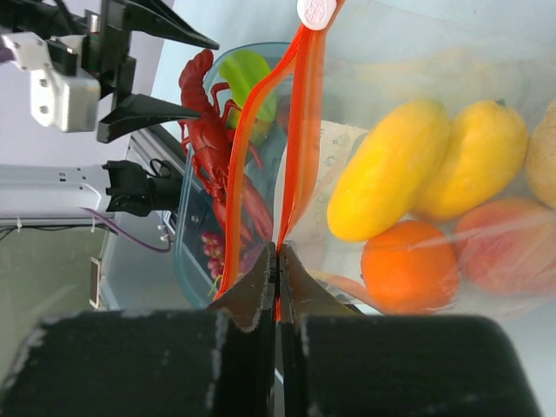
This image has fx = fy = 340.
Query: Check whether the distance from the camera to the peach at (508,248) is below 6 inches. Yes or no?
Result: No
Query: distance the spot at pixel (383,205) and the peach at (508,248)
Spell it out.
Result: Four inches
Query: how far away is the spot at pixel (446,116) from the camera in this shot
Spell it out.
Result: Ten inches
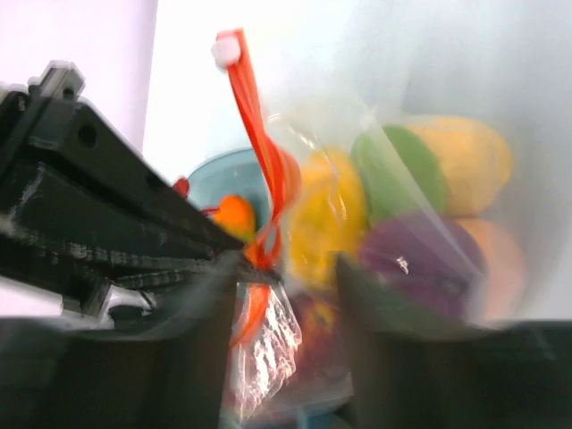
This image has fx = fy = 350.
Query: Check whether the distance from the camera to the spot at pixel (471,193) is below 7 inches. Yes or no?
Result: No
Query: distance the spot at pixel (129,327) and the spot at pixel (44,40)
Spell it out.
Result: Thirty-two inches
Query: how far away is the spot at pixel (130,100) from the camera in this shot
Spell it out.
Result: Thirty-one inches
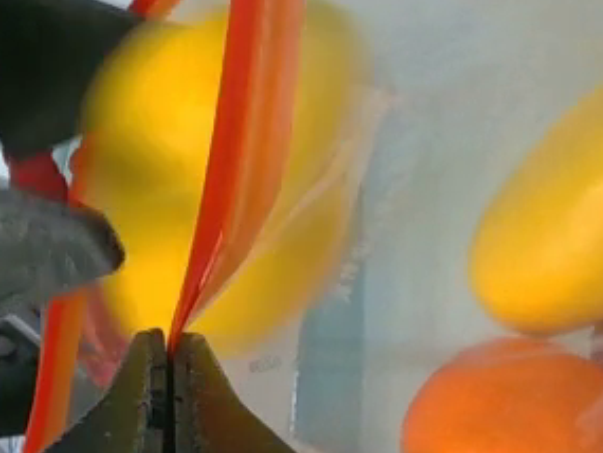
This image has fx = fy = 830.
Query: Check whether the distance from the camera to the spot at pixel (53,257) is below 10 inches. Yes or no?
Result: Yes
Query: distance the spot at pixel (587,327) and the spot at pixel (394,24)
Spell it out.
Result: Seven inches
Query: how far away is the spot at pixel (381,388) from the camera in this shot
Spell it out.
Result: Sixteen inches
